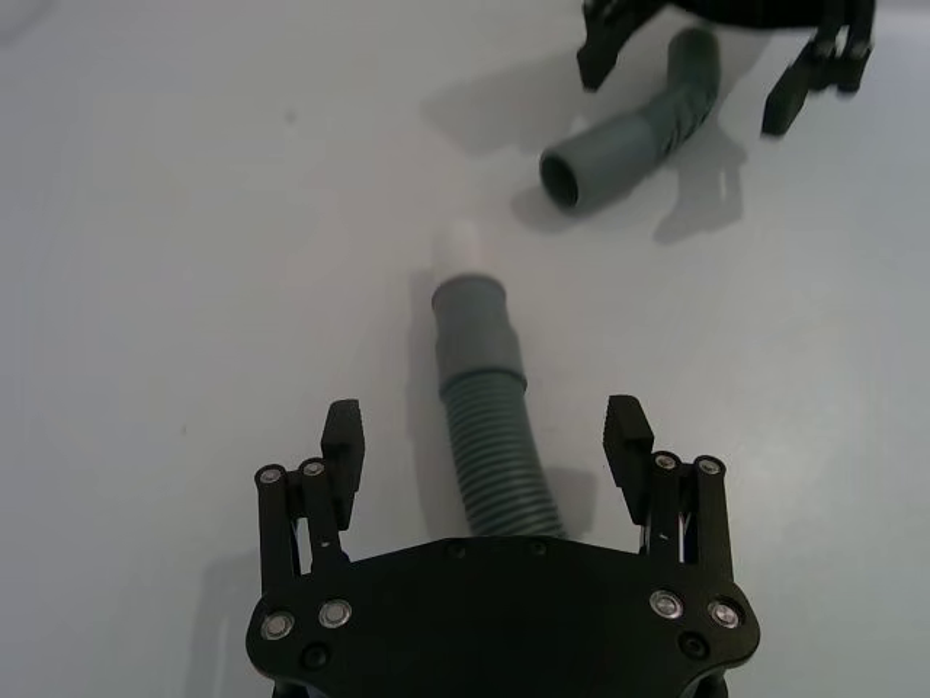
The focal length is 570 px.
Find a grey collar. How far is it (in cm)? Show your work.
Pixel: (472, 313)
Endpoints: (436, 337), (513, 332)
Size in pixels = √((513 − 436)² + (337 − 332)²) = 77 px
Real size ≈ 2.6 cm
Depth = focal length × real size ÷ size in pixels = 570 × 2.6 ÷ 77 = 19.2 cm
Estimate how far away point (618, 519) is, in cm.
18.9
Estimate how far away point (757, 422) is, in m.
0.203
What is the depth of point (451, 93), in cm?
28.8
